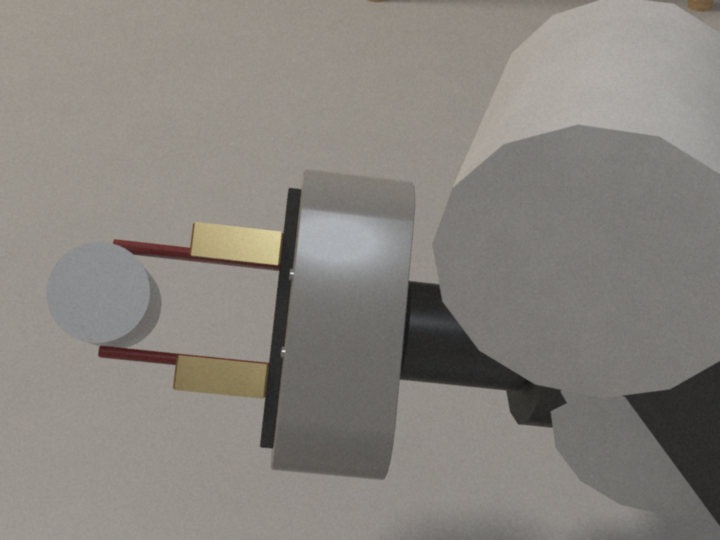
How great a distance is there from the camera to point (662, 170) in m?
0.27

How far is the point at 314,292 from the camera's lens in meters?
0.42

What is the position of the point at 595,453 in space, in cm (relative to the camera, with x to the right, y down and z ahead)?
(10.6, 8.2, 44.0)

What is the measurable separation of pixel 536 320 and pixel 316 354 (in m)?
0.13

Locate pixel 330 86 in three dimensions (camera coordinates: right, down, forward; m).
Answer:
(-0.029, -0.180, 0.968)

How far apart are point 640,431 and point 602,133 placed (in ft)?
0.64

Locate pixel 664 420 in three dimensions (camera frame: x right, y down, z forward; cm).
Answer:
(10.7, 5.3, 34.6)

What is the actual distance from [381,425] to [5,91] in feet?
2.25

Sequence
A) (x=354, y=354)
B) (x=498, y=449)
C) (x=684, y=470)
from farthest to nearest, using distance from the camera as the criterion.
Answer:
(x=498, y=449)
(x=354, y=354)
(x=684, y=470)

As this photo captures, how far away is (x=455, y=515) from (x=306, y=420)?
152 mm

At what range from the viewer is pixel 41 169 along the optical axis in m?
0.83

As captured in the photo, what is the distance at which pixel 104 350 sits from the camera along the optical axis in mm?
431

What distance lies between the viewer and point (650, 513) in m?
0.53

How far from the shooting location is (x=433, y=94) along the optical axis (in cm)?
95.6

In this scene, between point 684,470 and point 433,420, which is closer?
point 684,470

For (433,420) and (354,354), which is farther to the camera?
(433,420)

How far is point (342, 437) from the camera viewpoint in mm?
415

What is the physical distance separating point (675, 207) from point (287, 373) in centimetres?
19.3

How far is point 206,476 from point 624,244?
33.1cm

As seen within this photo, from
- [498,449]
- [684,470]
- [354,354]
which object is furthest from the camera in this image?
[498,449]

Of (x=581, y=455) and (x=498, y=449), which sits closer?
(x=581, y=455)

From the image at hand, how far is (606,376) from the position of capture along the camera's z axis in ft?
1.04

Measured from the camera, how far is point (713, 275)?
28.6 centimetres
